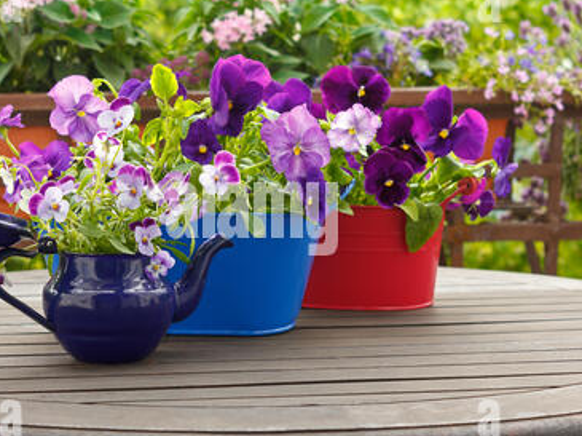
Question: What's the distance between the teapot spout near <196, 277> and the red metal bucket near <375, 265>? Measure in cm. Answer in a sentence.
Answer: The vector from the teapot spout near <196, 277> to the red metal bucket near <375, 265> has a length of 28.6 cm.

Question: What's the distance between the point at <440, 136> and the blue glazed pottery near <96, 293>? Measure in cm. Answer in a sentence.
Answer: The vector from the point at <440, 136> to the blue glazed pottery near <96, 293> has a length of 42.1 cm.

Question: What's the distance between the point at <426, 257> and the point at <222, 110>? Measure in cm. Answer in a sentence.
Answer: The vector from the point at <426, 257> to the point at <222, 110> has a length of 37.5 cm.

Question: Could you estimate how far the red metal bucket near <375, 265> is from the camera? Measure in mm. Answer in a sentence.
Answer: The red metal bucket near <375, 265> is at a depth of 1381 mm.

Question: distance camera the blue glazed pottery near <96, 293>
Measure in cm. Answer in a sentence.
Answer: Looking through the camera, the blue glazed pottery near <96, 293> is about 109.5 cm away.

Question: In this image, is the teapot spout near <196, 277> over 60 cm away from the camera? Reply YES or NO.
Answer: YES

